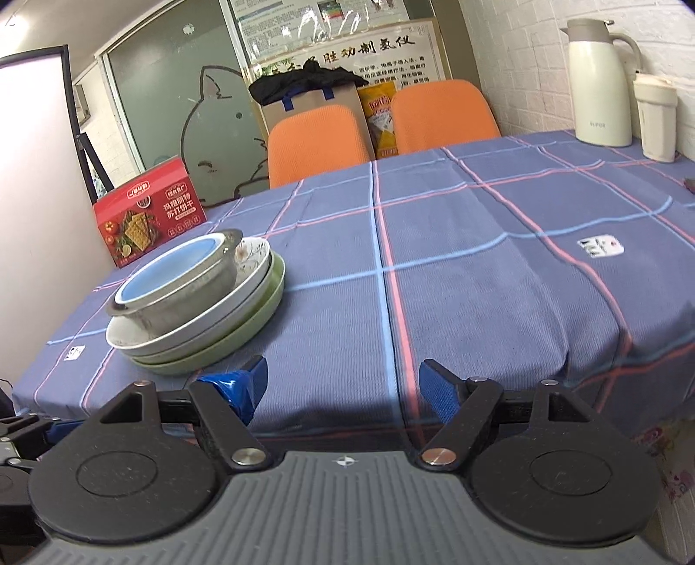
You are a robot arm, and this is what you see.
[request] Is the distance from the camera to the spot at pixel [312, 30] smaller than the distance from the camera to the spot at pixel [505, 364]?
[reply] No
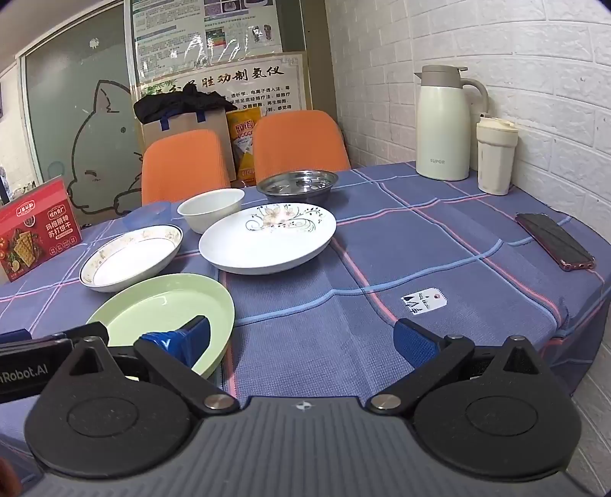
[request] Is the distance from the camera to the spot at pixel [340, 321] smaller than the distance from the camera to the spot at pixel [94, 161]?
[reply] Yes
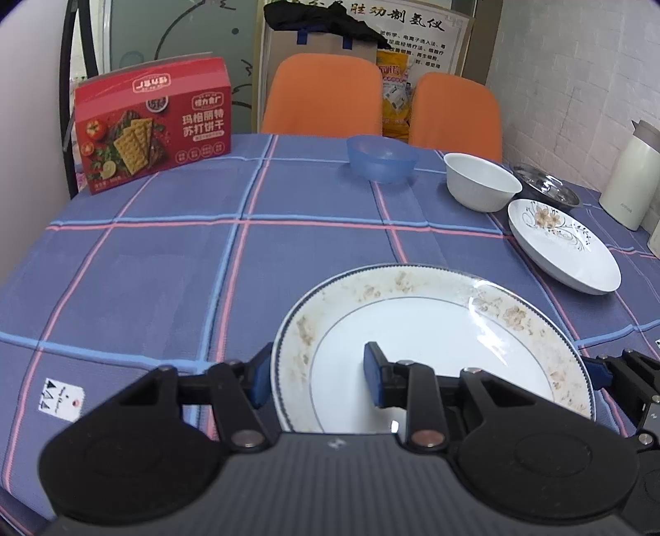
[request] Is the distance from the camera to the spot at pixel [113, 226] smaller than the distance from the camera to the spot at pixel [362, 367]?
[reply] No
